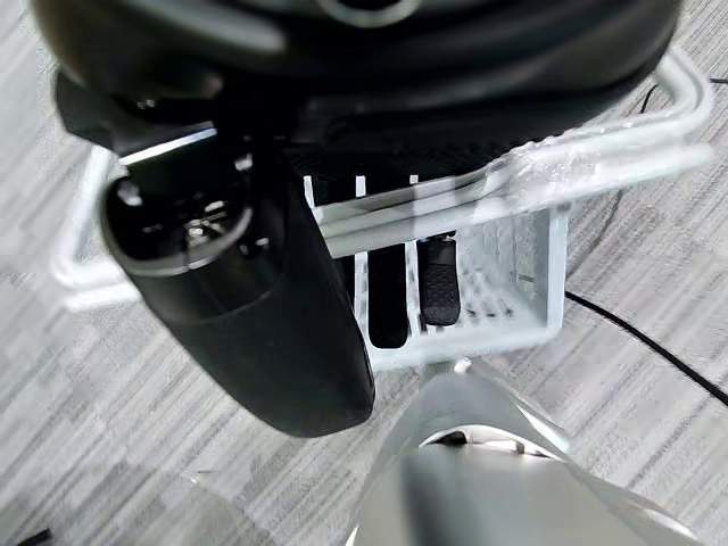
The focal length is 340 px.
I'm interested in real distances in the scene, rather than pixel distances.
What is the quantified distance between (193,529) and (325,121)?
2.698ft

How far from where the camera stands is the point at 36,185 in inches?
33.51

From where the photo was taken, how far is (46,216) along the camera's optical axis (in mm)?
830

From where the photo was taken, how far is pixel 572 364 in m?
0.568

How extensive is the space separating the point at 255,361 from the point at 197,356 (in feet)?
0.035

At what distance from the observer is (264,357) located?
6.3 cm

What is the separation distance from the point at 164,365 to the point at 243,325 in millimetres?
765

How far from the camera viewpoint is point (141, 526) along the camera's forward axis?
0.658 meters

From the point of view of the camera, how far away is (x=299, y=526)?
0.611 metres

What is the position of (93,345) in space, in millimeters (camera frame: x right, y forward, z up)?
(-581, 739, -131)

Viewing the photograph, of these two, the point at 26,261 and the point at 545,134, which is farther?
the point at 26,261

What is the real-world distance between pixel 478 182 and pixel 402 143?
0.225 feet

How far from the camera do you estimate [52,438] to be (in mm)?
724

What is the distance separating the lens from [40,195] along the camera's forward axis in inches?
33.23

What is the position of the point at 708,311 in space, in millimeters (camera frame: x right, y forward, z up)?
(562, 547, -43)

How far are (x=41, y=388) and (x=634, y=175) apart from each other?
1.056 meters

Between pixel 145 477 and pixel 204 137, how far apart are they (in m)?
0.843

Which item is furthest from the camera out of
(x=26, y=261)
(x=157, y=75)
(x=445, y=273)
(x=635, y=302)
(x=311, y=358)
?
(x=26, y=261)

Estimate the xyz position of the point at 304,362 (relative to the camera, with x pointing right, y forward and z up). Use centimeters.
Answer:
(-1.2, 6.8, -1.6)

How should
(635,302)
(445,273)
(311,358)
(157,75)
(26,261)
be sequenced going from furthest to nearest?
(26,261) > (635,302) > (445,273) > (311,358) > (157,75)

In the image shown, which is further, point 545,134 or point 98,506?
point 98,506

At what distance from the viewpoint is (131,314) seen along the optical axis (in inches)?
28.88
